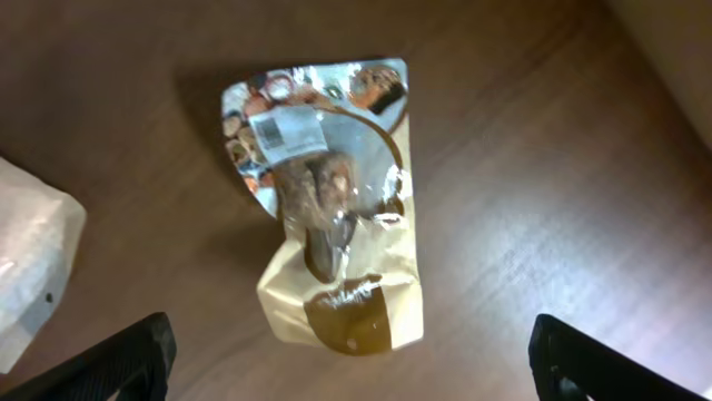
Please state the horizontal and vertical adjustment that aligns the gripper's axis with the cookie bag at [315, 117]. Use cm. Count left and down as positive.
(2.9, -1.5)
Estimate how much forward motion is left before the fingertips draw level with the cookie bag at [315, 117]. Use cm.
19.9
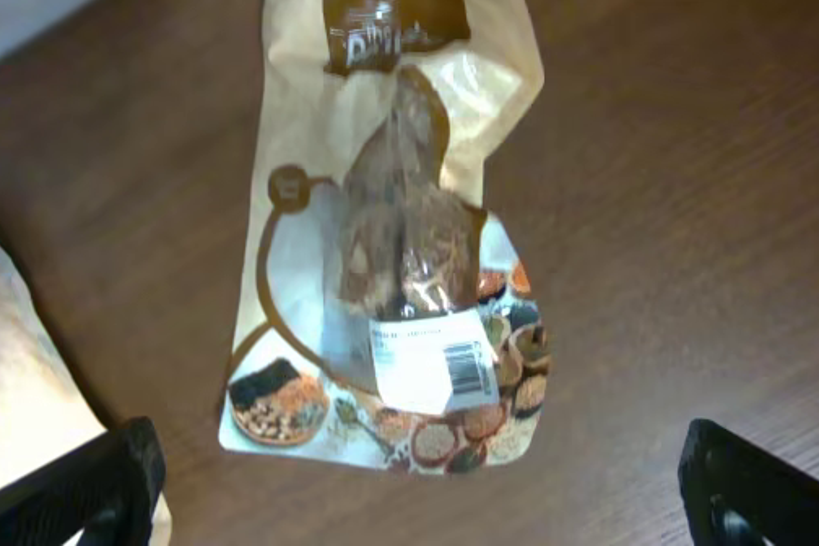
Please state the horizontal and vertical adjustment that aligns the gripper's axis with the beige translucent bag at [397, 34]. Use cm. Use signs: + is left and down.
(1.1, -6.3)
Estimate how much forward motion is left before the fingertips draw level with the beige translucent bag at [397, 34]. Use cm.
15.0
